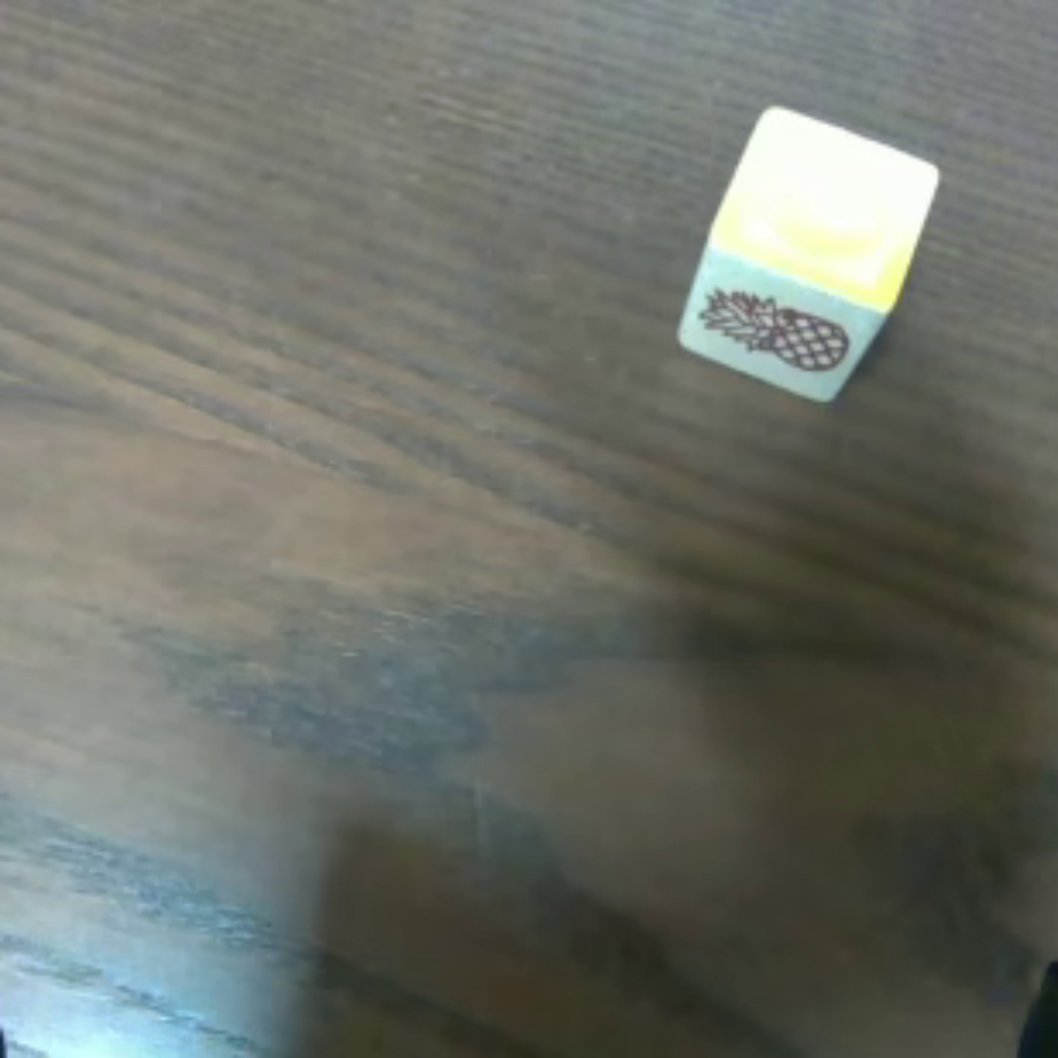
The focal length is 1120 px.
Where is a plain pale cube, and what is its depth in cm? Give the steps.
Position in the image: (829, 194)
Opposite edges: (759, 375), (855, 136)
Apparent size = sqrt((855 - 759)^2 + (375 - 136)^2) = 258 px
Physical size ≈ 4.0 cm
Depth = focal length * physical size / apparent size = 1120 * 4.0 / 258 = 17.4 cm
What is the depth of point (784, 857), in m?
0.172
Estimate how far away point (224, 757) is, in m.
0.174
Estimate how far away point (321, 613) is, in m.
0.182
